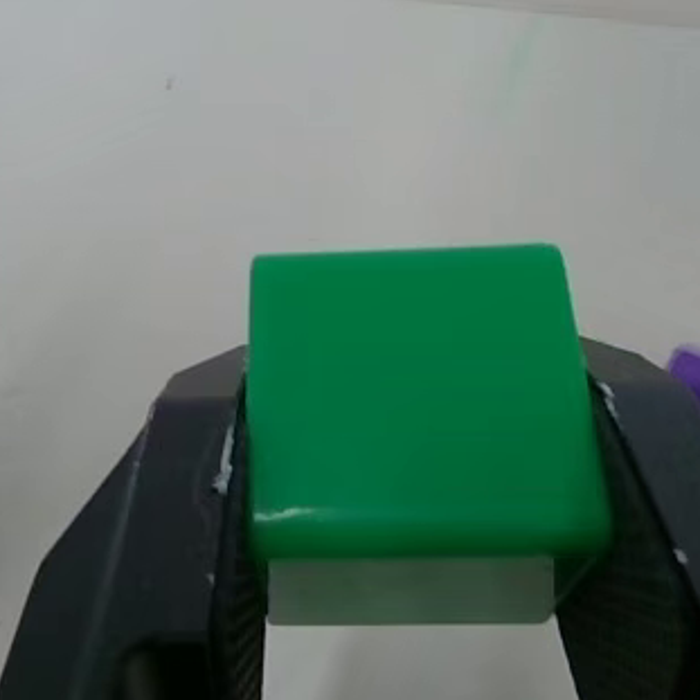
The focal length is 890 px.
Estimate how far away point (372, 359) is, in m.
0.076
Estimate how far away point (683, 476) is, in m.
0.063
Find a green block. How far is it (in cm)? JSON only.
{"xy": [417, 395], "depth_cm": 7.4}
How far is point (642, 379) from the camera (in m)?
0.074
